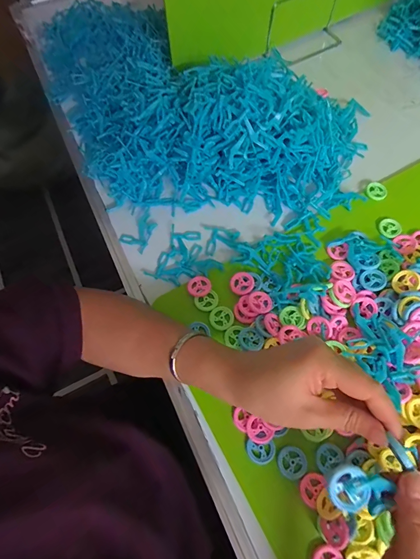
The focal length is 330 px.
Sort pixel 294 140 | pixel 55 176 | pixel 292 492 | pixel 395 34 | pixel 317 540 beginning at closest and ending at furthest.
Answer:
pixel 317 540, pixel 292 492, pixel 294 140, pixel 395 34, pixel 55 176

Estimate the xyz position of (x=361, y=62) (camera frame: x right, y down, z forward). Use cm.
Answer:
(26.8, -38.4, 58.5)

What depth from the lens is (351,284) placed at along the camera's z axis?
16.00 inches

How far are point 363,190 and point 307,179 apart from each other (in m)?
0.09

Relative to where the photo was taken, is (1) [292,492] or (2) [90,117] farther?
(2) [90,117]

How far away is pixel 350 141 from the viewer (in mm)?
507

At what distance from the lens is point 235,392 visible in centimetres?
28.3

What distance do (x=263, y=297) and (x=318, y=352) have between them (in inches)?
5.91

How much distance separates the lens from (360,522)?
30.2 centimetres

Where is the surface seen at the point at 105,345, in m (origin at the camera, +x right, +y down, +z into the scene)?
(-0.112, 0.072, 0.356)

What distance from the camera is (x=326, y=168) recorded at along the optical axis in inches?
18.67

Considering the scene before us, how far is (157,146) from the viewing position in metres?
0.44

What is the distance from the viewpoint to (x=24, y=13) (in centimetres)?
65.1

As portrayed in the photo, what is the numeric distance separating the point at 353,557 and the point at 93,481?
24.3 centimetres

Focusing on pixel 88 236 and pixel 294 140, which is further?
pixel 88 236

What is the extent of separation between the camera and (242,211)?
1.544 ft

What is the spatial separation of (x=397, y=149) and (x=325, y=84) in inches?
6.70

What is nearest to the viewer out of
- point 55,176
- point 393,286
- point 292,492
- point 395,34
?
point 292,492

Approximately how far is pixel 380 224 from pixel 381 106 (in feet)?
0.75

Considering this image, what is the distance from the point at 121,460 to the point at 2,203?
102.2 cm

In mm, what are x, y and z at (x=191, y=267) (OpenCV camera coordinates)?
(-24, -16, 430)

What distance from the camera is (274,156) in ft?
1.43

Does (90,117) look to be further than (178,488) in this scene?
Yes
